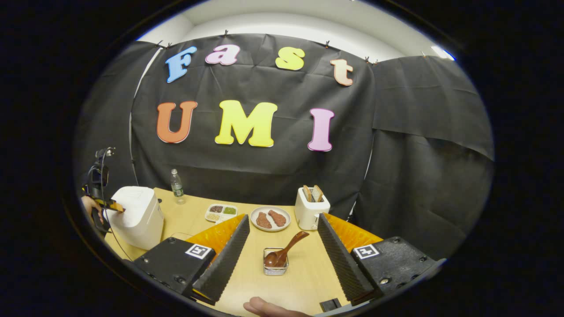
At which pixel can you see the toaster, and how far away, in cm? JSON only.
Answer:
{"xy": [311, 210], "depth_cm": 57.1}

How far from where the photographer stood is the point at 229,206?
28.11 inches

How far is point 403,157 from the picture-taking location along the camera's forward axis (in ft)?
2.160

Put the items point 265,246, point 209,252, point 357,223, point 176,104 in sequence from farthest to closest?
point 357,223, point 176,104, point 265,246, point 209,252

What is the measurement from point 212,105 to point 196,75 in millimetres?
304

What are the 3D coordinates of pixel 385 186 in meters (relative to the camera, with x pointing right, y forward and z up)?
(0.709, 0.785, -0.198)

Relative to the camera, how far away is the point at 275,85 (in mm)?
801

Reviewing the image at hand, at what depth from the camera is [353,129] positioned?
923 mm

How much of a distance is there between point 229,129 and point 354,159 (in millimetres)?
904

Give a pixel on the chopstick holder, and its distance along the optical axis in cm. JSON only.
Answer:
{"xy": [275, 266], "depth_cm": 32.6}

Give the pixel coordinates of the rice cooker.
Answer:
[136, 215]

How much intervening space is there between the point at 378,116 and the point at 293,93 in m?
0.682

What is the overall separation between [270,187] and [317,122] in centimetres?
56.9

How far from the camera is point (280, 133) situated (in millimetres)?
861

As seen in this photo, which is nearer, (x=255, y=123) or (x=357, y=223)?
(x=255, y=123)

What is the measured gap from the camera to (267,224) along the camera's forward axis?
2.004 ft

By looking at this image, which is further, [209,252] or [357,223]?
[357,223]

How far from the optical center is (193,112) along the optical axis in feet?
2.336

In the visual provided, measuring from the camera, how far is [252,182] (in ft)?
2.873

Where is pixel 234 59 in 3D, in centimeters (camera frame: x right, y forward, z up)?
(-34.1, 70.0, 80.9)
